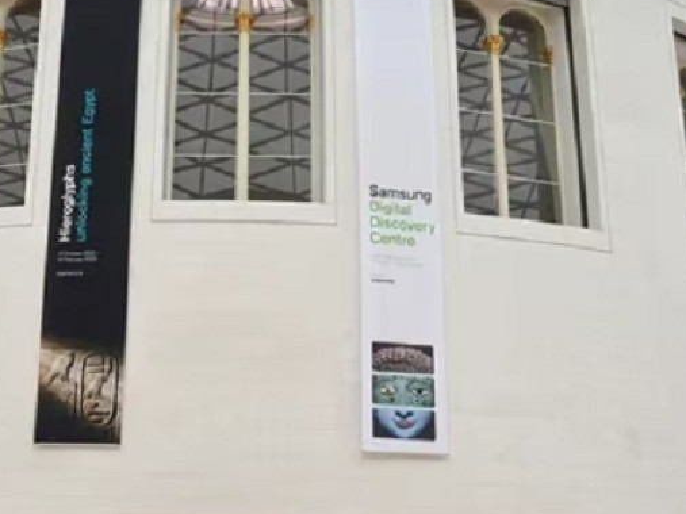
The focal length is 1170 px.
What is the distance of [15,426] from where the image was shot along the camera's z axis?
66.0ft

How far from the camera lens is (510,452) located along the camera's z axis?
21.0m

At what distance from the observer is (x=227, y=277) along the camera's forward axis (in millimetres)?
20704

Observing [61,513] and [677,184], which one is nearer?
[61,513]

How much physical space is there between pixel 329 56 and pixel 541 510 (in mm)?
9066

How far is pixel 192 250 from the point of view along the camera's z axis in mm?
20783

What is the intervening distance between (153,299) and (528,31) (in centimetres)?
1044

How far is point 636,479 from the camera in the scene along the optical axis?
21.9 m

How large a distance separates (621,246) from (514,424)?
441 cm

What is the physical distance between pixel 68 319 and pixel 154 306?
1540 mm

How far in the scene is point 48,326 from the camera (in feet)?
66.7

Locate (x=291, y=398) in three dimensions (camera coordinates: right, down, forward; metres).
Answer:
(-0.90, 2.42, 20.27)

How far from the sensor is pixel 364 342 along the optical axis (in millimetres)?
20604

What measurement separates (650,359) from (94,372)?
10.4m

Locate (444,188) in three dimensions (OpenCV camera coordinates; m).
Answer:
(1.86, -1.28, 22.01)

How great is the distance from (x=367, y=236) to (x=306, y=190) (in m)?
3.29

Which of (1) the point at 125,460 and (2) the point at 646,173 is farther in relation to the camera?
(2) the point at 646,173

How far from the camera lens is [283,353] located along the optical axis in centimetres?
2046

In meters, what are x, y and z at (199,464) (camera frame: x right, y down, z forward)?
(-2.44, 3.51, 19.92)

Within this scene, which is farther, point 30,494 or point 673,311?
point 673,311

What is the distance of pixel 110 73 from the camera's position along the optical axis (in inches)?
851
